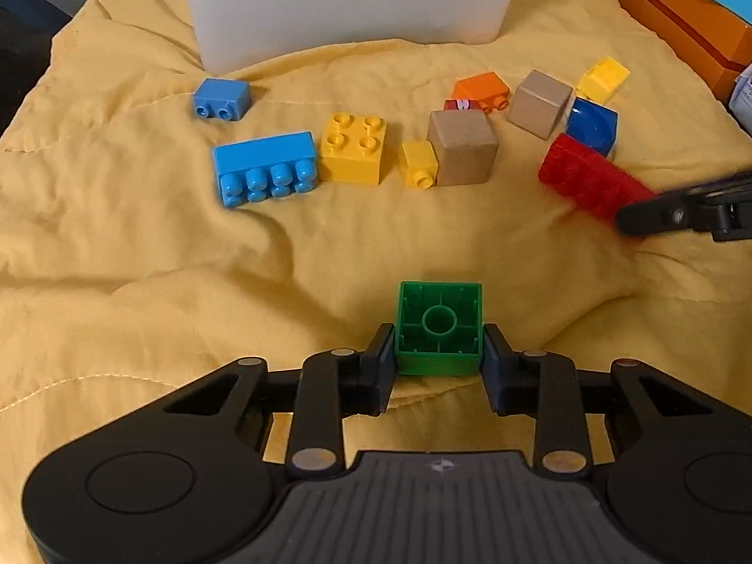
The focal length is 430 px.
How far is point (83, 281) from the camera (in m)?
0.137
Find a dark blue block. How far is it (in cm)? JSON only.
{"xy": [593, 123], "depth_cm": 23.7}
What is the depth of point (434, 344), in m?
0.136
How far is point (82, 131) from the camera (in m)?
0.183
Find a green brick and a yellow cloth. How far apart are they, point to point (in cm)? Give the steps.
Green brick: pixel (439, 328), depth ≈ 14.4 cm
Yellow cloth: pixel (154, 261), depth ≈ 15.0 cm
Gap across the image ≈ 12.2 cm
Depth gap = 15.0 − 14.4 = 0.6 cm
Straight-line distance = √(gap across the image² + depth gap²) = √(12.2² + 0.6²) = 12.2 cm
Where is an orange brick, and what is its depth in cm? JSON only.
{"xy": [482, 92], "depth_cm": 23.5}
